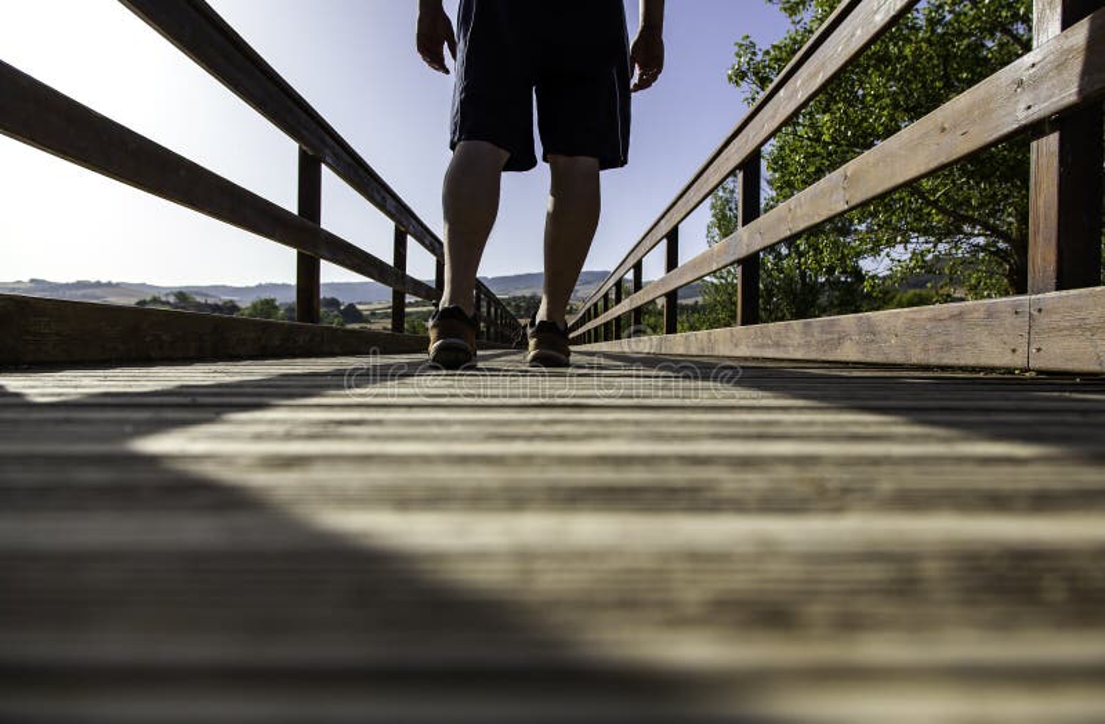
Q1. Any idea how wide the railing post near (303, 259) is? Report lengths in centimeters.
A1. 11 cm

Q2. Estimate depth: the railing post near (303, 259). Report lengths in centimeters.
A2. 373 cm

